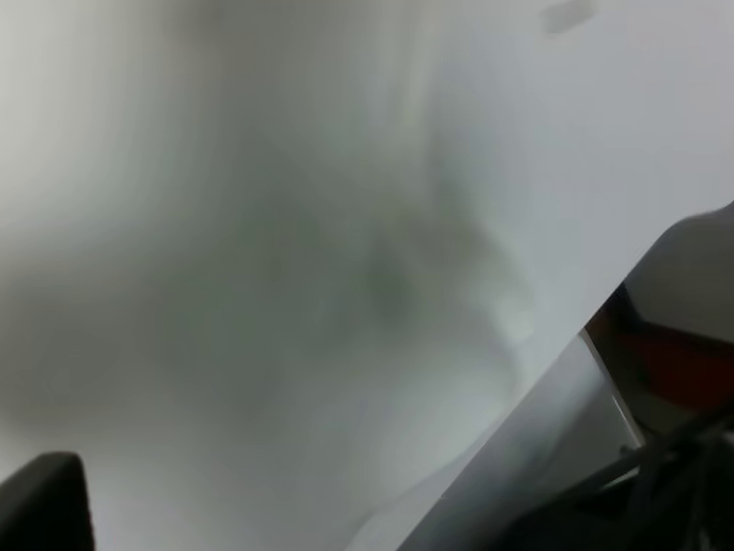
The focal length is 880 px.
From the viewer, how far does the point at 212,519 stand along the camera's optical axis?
0.943 feet

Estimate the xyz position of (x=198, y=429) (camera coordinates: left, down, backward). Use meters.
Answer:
(0.054, 0.050, -0.281)

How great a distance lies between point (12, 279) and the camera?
24.0 cm

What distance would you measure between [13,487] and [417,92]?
244 mm

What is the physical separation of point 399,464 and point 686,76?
0.23 m

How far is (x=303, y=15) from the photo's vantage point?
29.1 cm

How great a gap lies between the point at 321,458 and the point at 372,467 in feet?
0.08

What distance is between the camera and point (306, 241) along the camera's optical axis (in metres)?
0.30

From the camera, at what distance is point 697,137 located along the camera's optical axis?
430 millimetres

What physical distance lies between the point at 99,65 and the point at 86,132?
2.0cm

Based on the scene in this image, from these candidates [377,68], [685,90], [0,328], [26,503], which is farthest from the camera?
[685,90]

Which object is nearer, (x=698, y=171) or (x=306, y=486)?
(x=306, y=486)

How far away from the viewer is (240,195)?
0.28 m

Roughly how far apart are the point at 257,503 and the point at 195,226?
0.10 m

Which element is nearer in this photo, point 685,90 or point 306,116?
point 306,116

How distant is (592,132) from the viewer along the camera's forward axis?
38.3 cm

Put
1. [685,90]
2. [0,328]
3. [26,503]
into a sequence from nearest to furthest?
[26,503] → [0,328] → [685,90]

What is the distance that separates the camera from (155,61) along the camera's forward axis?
264 mm

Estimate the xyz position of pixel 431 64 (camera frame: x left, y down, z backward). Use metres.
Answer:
(-0.024, -0.078, -0.328)

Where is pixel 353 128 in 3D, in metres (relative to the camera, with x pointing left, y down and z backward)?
(0.005, -0.051, -0.307)

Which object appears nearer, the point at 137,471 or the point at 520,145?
the point at 137,471

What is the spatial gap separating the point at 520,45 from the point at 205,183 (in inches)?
6.02

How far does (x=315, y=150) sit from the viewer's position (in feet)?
0.98
